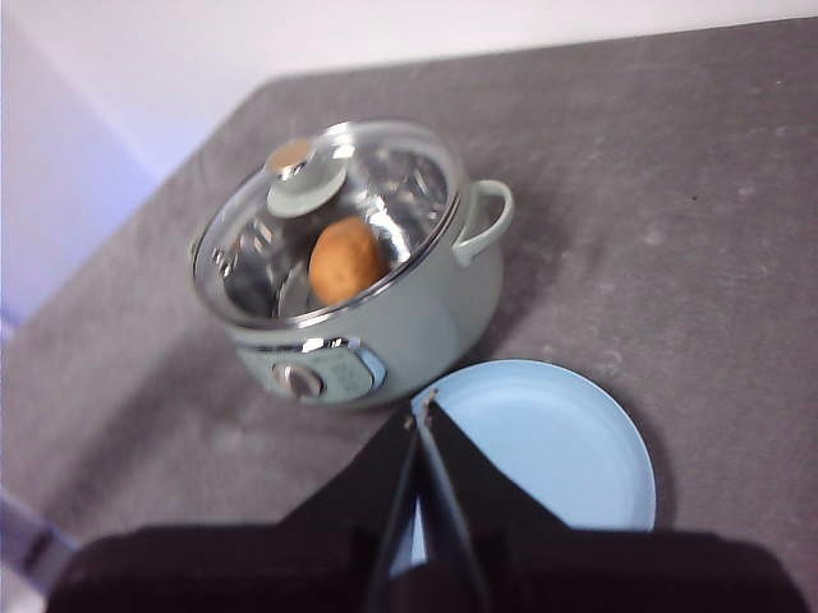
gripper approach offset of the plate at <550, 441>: 0.238 m
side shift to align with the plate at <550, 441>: 0.095 m to the right
